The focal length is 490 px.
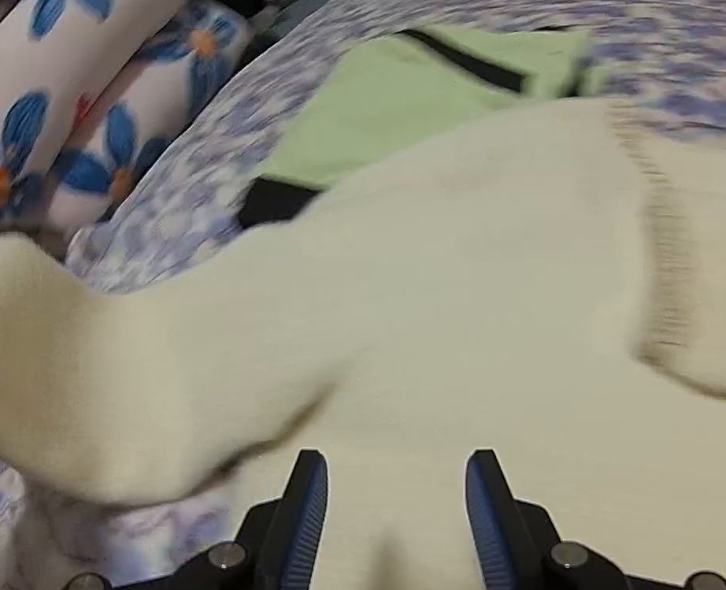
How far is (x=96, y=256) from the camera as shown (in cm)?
52.7

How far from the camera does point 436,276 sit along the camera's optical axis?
0.270 m

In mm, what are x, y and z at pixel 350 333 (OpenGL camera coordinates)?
(-7, -21, -262)

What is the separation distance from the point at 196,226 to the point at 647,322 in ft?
1.348

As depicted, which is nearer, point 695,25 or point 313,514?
point 313,514

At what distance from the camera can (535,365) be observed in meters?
0.215

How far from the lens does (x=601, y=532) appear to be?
0.503ft

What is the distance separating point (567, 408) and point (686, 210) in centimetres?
15.5

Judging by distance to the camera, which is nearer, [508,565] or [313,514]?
[508,565]

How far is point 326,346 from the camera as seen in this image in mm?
260

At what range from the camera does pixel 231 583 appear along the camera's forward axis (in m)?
0.069

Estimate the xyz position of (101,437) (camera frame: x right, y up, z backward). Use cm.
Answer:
(-14.6, -7.5, -23.0)

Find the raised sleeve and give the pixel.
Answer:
(78, 363)

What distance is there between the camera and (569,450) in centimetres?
18.2

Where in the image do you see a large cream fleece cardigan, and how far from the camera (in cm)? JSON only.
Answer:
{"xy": [472, 284], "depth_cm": 25.9}

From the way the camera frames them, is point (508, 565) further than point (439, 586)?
No

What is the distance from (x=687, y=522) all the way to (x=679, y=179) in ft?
0.780

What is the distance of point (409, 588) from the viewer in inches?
6.52

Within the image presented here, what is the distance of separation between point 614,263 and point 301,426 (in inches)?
7.57
